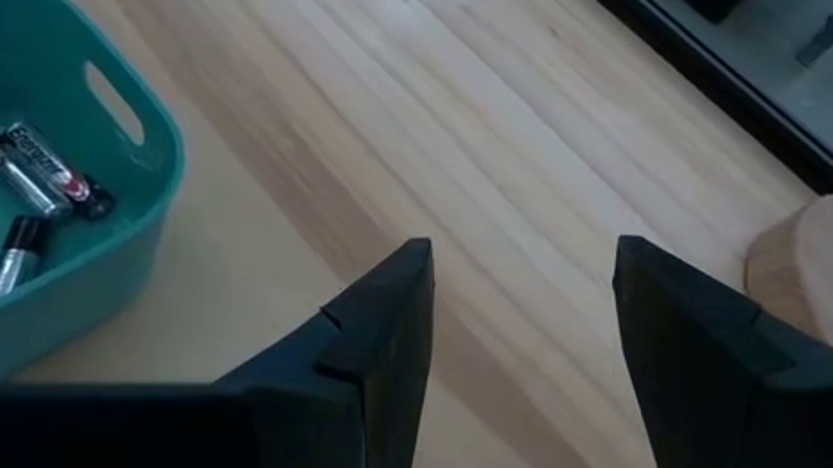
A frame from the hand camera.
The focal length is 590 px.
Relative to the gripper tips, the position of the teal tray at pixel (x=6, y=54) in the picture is higher.
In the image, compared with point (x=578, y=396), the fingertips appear higher.
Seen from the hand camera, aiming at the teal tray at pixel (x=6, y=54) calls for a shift up.
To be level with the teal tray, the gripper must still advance 88 millimeters.
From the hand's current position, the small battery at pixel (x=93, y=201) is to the left.
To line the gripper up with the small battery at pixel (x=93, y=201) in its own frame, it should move 133 millimeters left and 26 millimeters down.
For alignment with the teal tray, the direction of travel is left.
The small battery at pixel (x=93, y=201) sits 193 millimeters from the camera.
